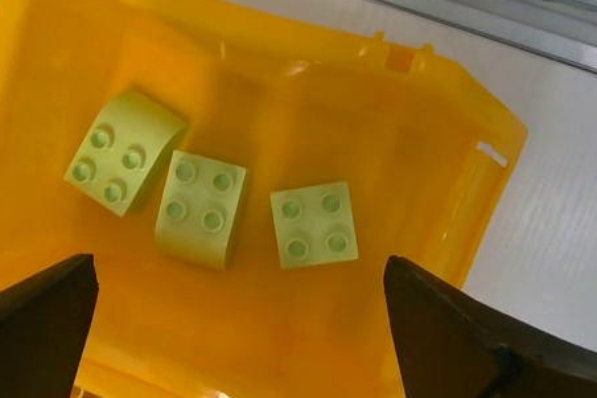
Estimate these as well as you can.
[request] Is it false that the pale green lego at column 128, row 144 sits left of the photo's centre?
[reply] no
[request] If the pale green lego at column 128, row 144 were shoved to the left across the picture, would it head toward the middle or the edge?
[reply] the edge
